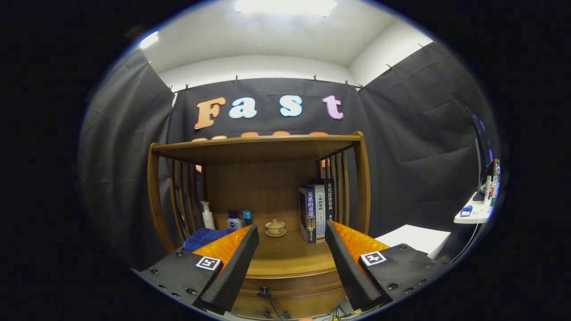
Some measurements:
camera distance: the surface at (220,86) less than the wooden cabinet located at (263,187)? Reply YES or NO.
NO
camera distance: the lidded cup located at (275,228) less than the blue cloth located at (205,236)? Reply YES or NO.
NO
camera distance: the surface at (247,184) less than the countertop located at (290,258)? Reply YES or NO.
NO
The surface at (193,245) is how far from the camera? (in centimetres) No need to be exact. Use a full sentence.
The surface at (193,245) is at a depth of 32 centimetres.
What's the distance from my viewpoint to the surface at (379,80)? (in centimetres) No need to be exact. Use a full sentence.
The camera sees the surface at (379,80) at a depth of 108 centimetres.
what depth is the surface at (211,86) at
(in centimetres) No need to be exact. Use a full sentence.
The range from the camera to the surface at (211,86) is 111 centimetres.
